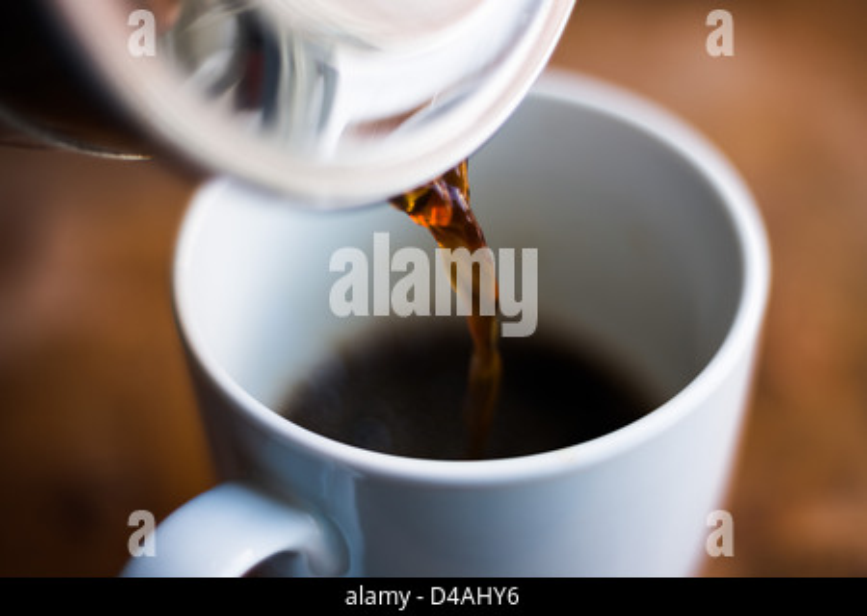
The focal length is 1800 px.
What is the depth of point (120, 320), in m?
0.346
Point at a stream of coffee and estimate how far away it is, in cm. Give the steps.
Location: (484, 330)
Endpoints: (442, 176), (480, 457)
Span in the image = sqrt((480 - 442)^2 + (457 - 176)^2) = 284 px
Physical span: about 4.0 cm
Depth = focal length * physical span / span in the image = 1800 * 4.0 / 284 = 25.4 cm
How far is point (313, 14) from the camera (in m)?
0.216
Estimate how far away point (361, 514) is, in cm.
23.1
